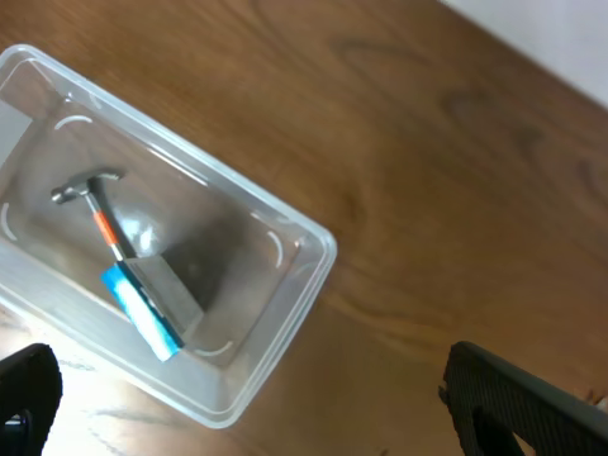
Is the hammer located at x=145, y=285 at a distance of less than 10cm from the tips of the gripper fingers? True or false?
Answer: false
Along the gripper's pointing direction, how far is the fingertip plane from the container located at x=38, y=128?
Answer: 35.3cm in the pointing direction.
Looking at the image, is the container situated on the gripper's left or right?
Answer: Confirmed: left.
